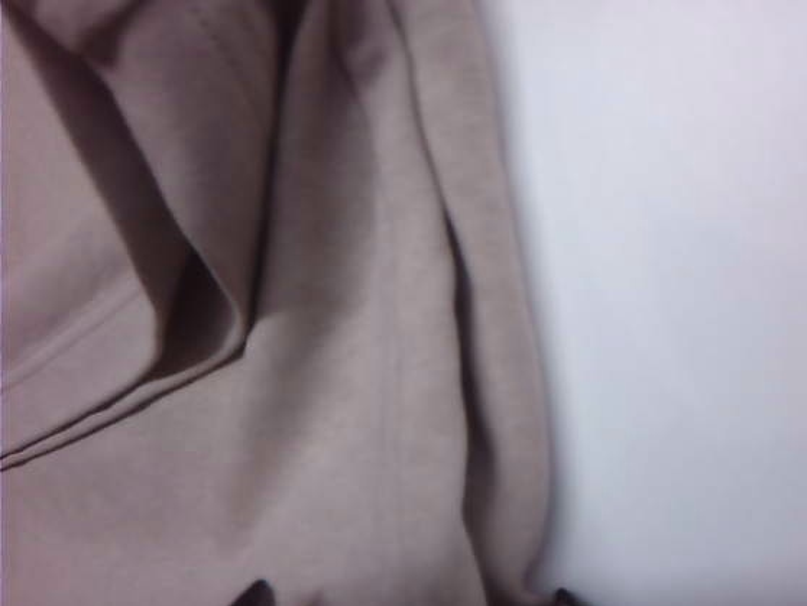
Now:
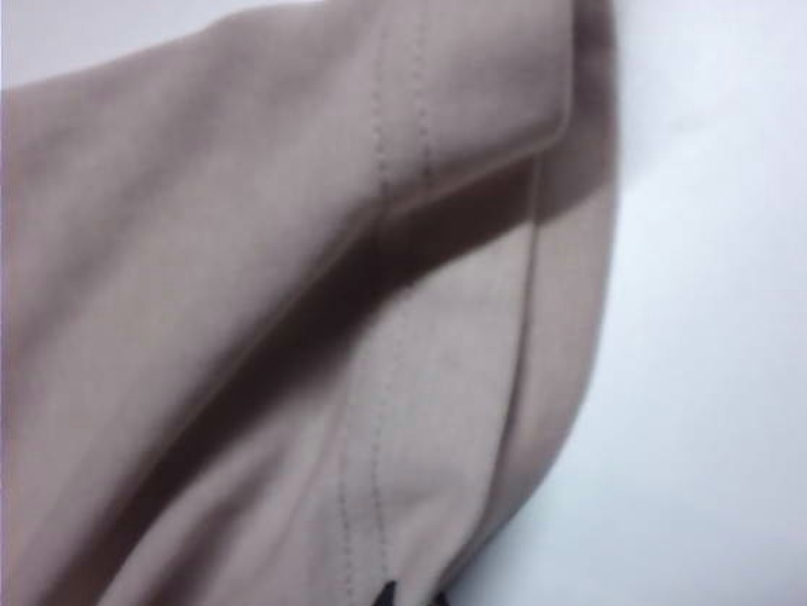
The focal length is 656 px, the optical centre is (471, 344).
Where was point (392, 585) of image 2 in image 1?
on the gripper
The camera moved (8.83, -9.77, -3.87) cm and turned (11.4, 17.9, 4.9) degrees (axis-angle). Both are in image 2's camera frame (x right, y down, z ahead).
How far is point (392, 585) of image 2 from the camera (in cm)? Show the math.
In image 1: it moves with the camera, so can't triangulate
Depth ≈ 9.4 cm
